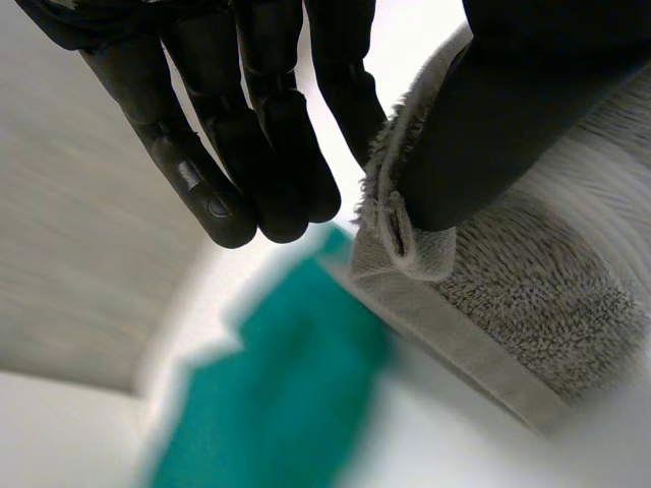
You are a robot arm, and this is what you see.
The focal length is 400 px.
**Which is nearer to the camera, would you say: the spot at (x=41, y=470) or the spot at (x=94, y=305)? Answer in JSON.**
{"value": "spot at (x=41, y=470)"}

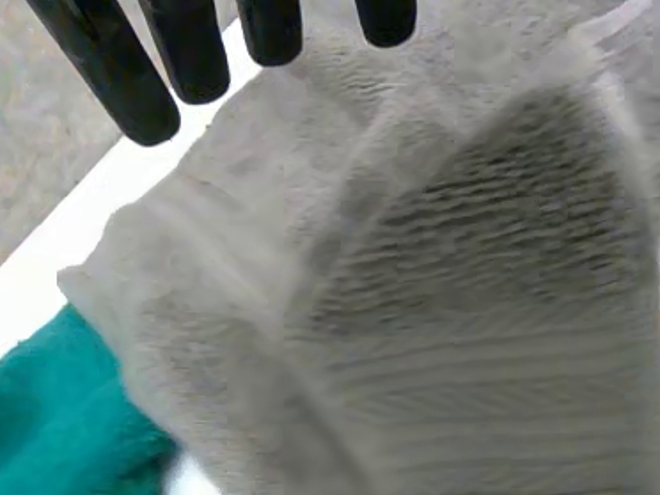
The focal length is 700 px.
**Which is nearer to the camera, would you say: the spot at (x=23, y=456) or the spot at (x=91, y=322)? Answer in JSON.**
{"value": "spot at (x=23, y=456)"}

